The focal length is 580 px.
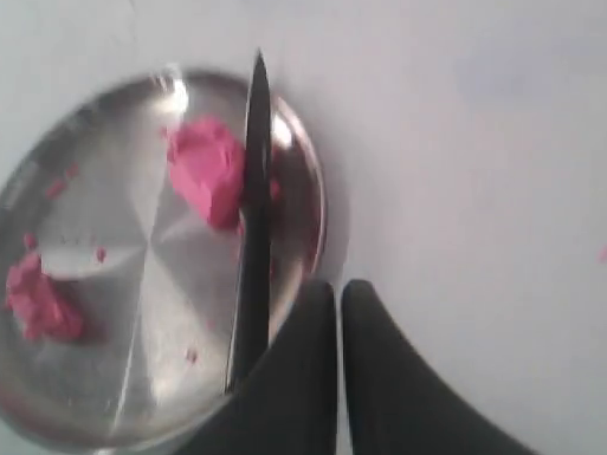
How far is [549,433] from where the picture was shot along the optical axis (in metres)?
0.318

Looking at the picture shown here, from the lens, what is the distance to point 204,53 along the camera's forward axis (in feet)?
1.663

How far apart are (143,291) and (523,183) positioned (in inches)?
10.51

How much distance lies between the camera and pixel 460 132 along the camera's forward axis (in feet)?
1.340

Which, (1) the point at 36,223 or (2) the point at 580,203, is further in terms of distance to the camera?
(1) the point at 36,223

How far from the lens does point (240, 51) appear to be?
496 millimetres

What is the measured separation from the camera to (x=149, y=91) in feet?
1.622

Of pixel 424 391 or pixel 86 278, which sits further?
pixel 86 278

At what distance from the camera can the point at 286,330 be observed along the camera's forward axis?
0.325 ft

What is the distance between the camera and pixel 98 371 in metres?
0.390

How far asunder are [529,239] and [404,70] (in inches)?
6.47

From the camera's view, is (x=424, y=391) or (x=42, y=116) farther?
(x=42, y=116)

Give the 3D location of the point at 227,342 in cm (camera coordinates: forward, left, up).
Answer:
(37.8, 4.8, -7.3)

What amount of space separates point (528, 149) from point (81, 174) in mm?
339

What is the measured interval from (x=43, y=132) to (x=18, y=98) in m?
0.061

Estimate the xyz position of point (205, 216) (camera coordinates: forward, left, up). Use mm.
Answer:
(404, 68, 7)

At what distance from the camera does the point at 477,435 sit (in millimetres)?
72

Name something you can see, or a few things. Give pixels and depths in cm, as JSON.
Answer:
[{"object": "knife", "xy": [256, 214], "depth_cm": 40.7}]
